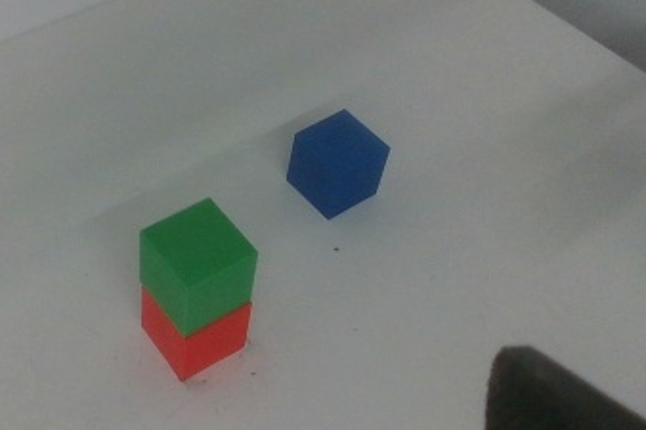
### How far would my fingertips travel in a straight line to get to the green cube? (Unit: meters)
It measures 0.369 m.

